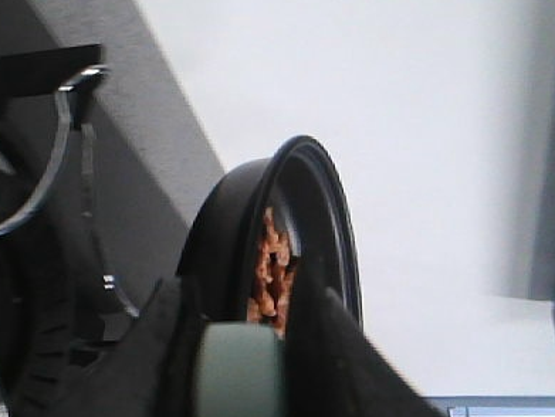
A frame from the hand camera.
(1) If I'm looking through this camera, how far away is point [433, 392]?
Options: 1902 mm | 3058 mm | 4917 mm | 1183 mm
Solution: 1183 mm
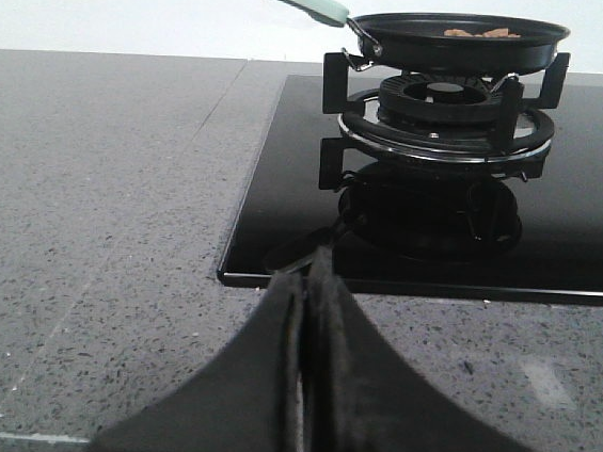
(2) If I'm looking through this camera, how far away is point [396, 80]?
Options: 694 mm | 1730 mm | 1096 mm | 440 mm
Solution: 440 mm
